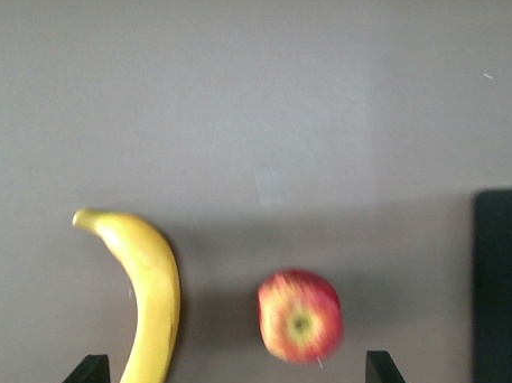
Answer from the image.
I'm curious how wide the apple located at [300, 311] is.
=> About 0.063 m.
